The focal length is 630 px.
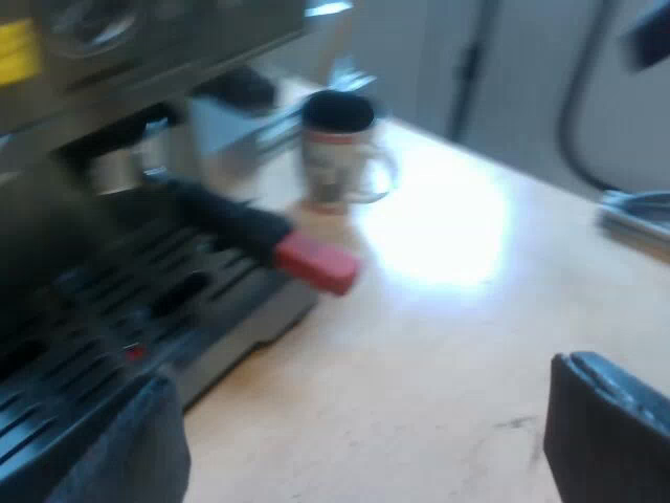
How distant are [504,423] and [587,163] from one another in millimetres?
1178

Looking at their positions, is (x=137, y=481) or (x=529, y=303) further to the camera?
(x=529, y=303)

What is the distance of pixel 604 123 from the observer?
140.5cm

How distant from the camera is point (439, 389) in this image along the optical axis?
0.471m

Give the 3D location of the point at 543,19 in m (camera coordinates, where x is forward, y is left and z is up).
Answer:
(1.339, -0.419, 0.519)

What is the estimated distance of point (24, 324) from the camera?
0.418 metres

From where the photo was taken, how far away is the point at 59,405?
374 millimetres

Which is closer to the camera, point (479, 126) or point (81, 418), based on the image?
point (81, 418)

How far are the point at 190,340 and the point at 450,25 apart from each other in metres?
1.192

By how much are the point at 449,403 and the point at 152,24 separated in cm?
31.6

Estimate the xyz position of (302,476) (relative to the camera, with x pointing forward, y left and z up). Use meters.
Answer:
(0.411, 0.027, -0.135)

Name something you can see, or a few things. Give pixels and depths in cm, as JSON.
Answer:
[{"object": "espresso machine", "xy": [126, 94], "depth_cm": 29.8}, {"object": "slotted drip tray", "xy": [115, 314], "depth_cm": 42.9}, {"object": "mug", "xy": [337, 149], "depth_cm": 54.9}, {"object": "light wooden table", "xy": [450, 314], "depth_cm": 53.1}]

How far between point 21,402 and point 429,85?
51.88 inches

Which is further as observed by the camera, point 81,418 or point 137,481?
point 81,418

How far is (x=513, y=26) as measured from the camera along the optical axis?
138.5cm

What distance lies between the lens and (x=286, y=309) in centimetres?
48.9

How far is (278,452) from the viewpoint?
42.4 centimetres

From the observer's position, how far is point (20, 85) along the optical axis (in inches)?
9.96
